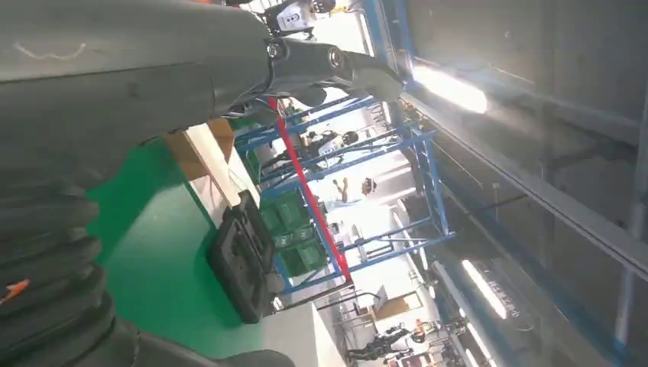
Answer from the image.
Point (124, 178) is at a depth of 617 millimetres.
